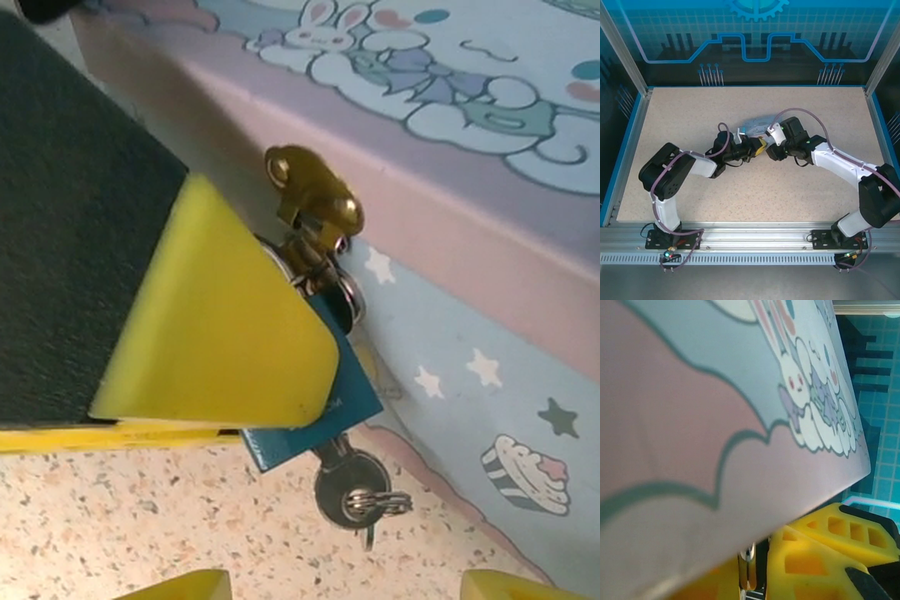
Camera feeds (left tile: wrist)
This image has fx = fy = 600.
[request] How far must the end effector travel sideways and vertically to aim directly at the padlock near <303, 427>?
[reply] Move 0.7 centimetres left and 1.9 centimetres up to align with the padlock near <303, 427>.
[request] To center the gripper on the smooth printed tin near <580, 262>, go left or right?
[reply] Right.
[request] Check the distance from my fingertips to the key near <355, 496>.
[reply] I estimate 1.9 centimetres.
